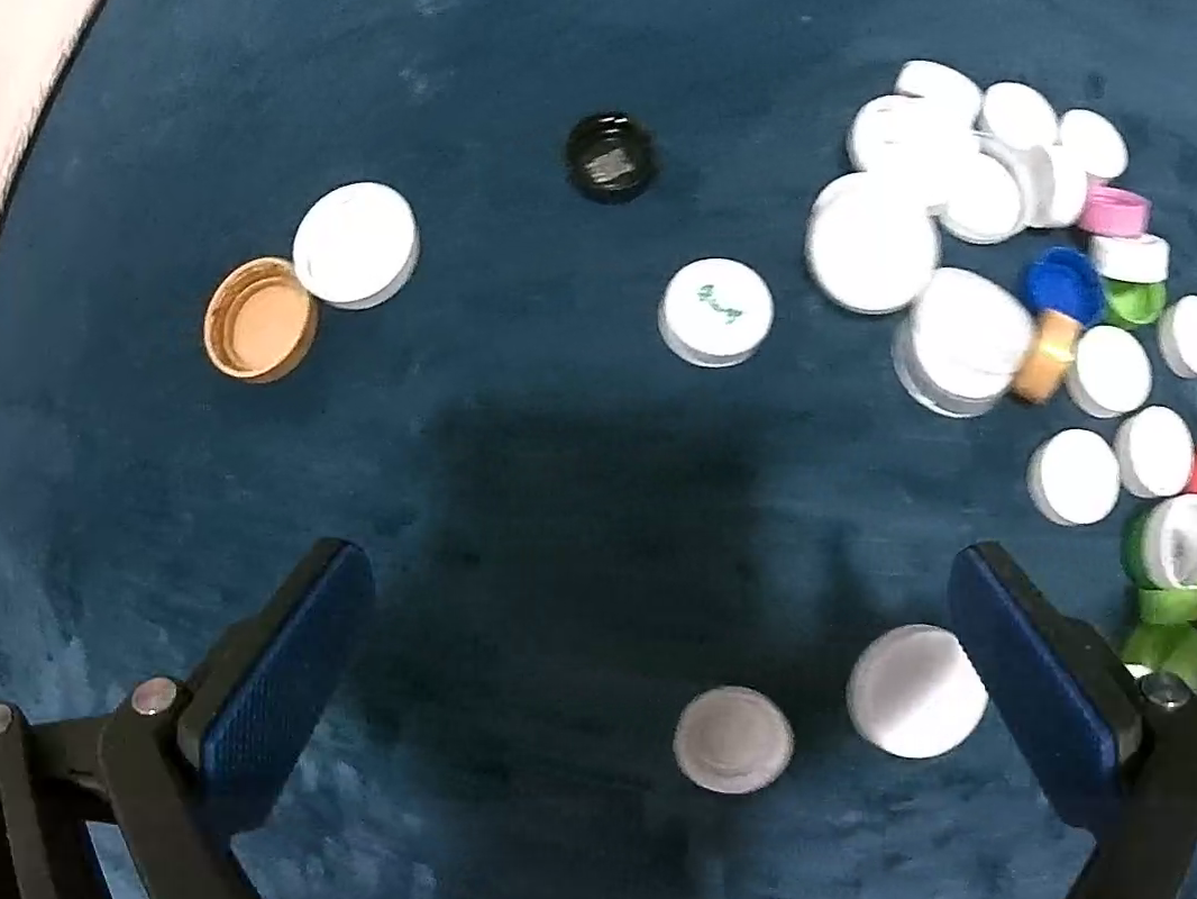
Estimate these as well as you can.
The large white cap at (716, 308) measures three centimetres across.
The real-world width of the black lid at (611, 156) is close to three centimetres.
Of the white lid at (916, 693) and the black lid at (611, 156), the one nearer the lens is the white lid.
